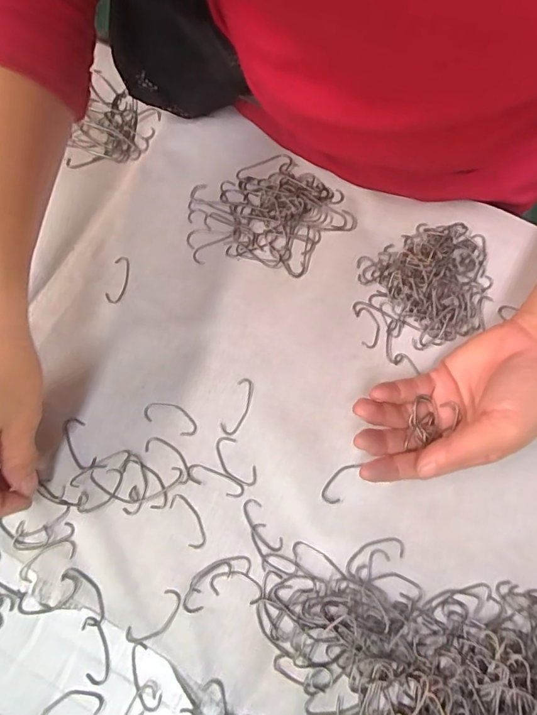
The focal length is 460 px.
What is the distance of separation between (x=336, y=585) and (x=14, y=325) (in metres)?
0.242

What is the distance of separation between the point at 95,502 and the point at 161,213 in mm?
218

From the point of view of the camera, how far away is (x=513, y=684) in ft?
0.850

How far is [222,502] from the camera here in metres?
0.300

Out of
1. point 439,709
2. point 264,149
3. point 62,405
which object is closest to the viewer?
point 439,709

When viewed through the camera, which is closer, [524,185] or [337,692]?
[337,692]

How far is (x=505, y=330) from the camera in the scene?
0.278m

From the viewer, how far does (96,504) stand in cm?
29.9

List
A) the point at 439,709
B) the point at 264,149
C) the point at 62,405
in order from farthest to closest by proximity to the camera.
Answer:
the point at 264,149 → the point at 62,405 → the point at 439,709

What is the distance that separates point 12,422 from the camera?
0.248 metres

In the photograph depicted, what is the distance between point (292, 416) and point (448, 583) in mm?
142

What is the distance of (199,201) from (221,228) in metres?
0.029

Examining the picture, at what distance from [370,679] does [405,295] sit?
0.247 meters

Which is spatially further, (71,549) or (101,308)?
(101,308)

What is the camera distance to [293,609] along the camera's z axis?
282mm

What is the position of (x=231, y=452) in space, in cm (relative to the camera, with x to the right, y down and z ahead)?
(-2.5, 6.4, 30.8)

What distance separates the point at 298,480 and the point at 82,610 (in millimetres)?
156

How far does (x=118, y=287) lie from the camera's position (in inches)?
13.37

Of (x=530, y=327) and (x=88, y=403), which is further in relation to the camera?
(x=88, y=403)

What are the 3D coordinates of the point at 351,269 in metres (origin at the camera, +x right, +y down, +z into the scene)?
(0.062, -0.066, 0.341)

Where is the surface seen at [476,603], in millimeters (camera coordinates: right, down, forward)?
(130, 153, 284)

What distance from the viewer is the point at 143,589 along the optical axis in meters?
0.285

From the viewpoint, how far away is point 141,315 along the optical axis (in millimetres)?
334
